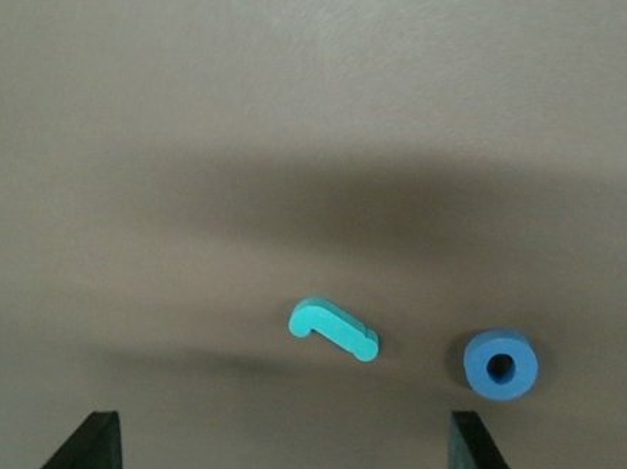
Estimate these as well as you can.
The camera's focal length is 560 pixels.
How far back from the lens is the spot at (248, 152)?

about 0.192 metres

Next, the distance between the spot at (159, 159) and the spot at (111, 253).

about 0.041 metres

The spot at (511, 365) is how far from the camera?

about 0.202 metres

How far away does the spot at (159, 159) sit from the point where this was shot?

about 0.196 metres

